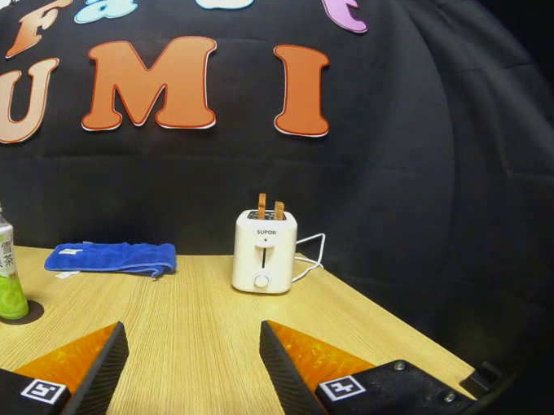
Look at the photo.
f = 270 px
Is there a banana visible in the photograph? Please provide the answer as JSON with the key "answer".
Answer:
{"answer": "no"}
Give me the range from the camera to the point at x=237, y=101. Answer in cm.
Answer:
~64.1 cm.
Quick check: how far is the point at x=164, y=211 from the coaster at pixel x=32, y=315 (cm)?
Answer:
~46.9 cm.
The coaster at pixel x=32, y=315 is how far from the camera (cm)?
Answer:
~23.8 cm.
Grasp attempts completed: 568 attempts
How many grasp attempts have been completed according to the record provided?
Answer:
A total of 568 grasp attempts have been completed.
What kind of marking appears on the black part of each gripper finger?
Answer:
A black-and-white square fiducial-style marker
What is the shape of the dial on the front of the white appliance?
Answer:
The dial is round.
